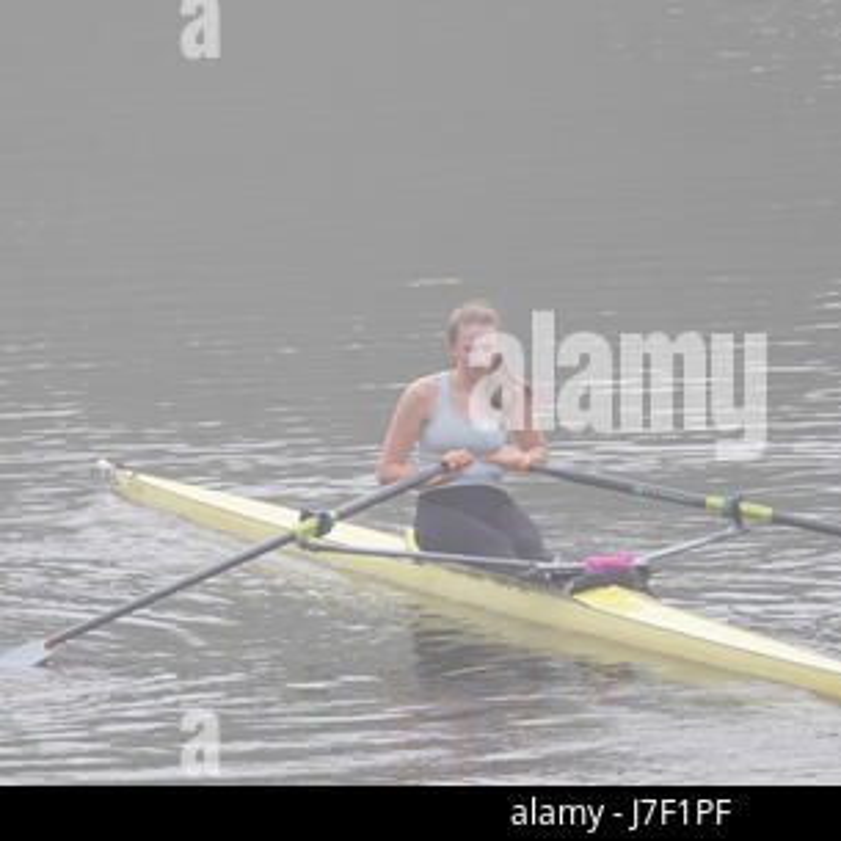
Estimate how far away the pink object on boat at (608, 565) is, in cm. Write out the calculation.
Opposite edges: (583, 566), (634, 563)
Physical span ≈ 32.0 cm
Span in pixels = sqrt((634 - 583)^2 + (566 - 563)^2) = 51 px
Focal length ≈ 2090 px
Depth = focal length * physical span / span in pixels = 2090 * 32.0 / 51 = 1311.4 cm
